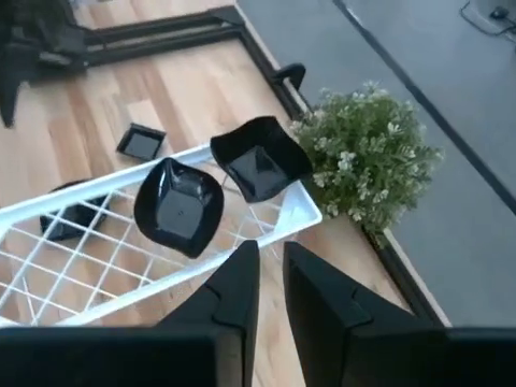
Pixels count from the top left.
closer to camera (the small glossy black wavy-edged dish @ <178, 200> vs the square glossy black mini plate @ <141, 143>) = The small glossy black wavy-edged dish
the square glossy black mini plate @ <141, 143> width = 6.0 cm
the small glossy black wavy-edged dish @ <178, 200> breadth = 8.7 cm
